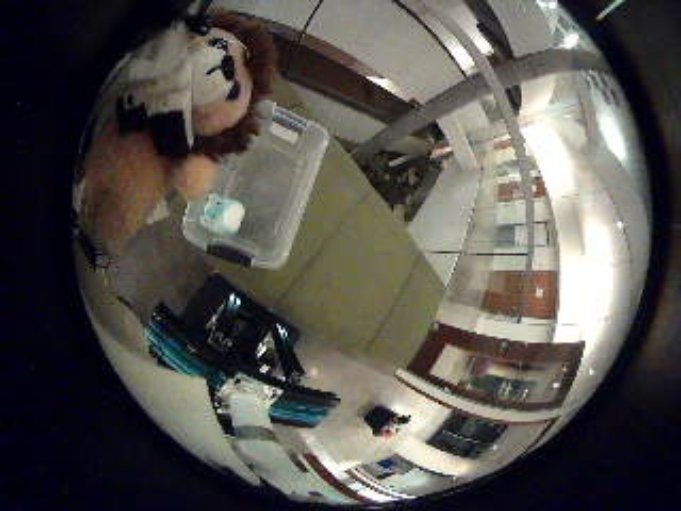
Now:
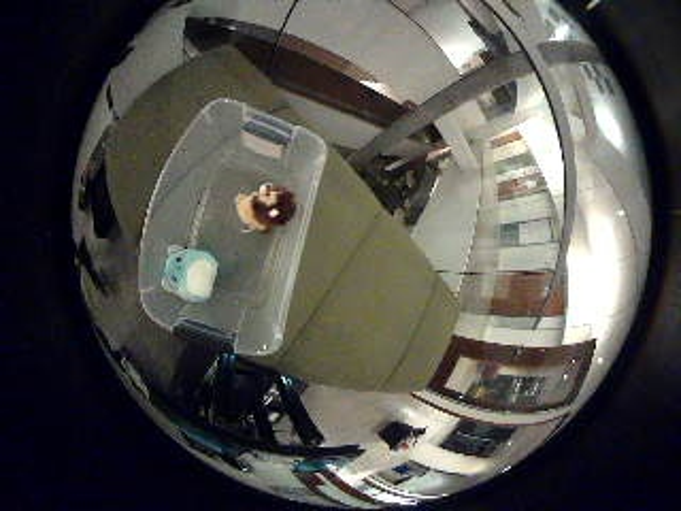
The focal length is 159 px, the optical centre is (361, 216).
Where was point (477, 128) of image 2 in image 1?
[480, 130]
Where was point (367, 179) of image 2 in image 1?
[368, 172]
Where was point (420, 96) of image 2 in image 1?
[424, 95]
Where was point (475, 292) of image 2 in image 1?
[466, 283]
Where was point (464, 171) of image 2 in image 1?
[465, 170]
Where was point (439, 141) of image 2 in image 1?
[442, 140]
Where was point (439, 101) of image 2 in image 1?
[443, 100]
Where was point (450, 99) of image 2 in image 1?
[453, 99]
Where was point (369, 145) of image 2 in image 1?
[372, 140]
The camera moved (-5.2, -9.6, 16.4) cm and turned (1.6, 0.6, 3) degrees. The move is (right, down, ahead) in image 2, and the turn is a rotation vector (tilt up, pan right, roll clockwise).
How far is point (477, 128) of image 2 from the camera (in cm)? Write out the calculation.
Match in image 1: (480, 130)
Lens distortion: too large to triangulate
Estimated depth ≈ 502.8 cm
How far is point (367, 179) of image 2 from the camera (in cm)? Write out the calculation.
Match in image 1: (368, 172)
Lens distortion: small
Corrected for the turn = (368, 172) rotated by (-1.6, -0.6, -3) degrees = (364, 176)
Disparity in x = 364 - 367 = -3 px, too small to triangulate
Estimated depth ≈ 579.1 cm
